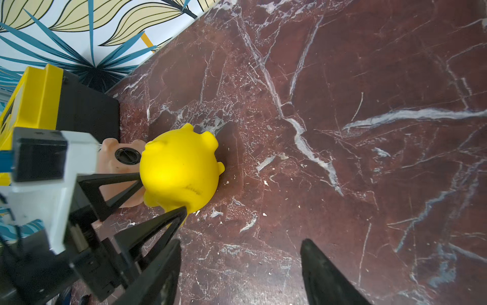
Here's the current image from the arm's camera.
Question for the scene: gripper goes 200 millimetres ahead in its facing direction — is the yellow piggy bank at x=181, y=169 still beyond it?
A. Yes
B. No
B
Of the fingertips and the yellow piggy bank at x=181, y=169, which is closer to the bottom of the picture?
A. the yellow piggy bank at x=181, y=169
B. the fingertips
B
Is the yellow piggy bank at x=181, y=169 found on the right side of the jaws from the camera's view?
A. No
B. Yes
A
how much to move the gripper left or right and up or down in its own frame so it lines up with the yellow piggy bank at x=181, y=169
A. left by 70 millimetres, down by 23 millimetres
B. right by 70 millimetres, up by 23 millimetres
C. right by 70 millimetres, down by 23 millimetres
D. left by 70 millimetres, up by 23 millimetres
A
